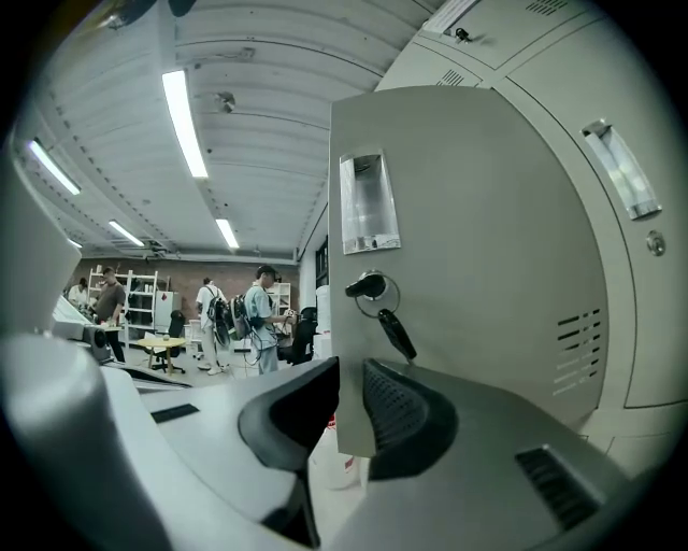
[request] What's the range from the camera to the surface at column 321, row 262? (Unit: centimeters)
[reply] 360.9
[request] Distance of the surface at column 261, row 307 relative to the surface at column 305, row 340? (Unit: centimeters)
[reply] 99.4
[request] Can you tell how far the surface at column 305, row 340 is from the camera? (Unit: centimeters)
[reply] 226.7
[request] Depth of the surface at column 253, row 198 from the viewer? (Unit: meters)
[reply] 2.323
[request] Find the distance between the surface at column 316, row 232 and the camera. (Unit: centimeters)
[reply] 315.4
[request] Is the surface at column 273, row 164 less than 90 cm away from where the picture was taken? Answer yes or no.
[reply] No
